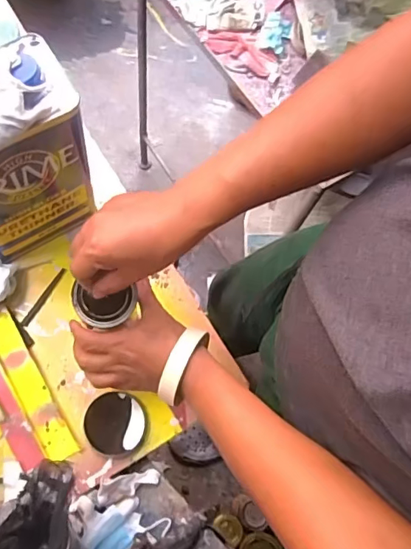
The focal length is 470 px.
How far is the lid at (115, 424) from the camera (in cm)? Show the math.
Edges: (115, 391), (115, 458)
True span ≈ 8.4 cm
Span in the image = 458 − 391 = 67 px
Depth = focal length × true span ÷ span in the image = 470 × 8.4 ÷ 67 = 58.9 cm
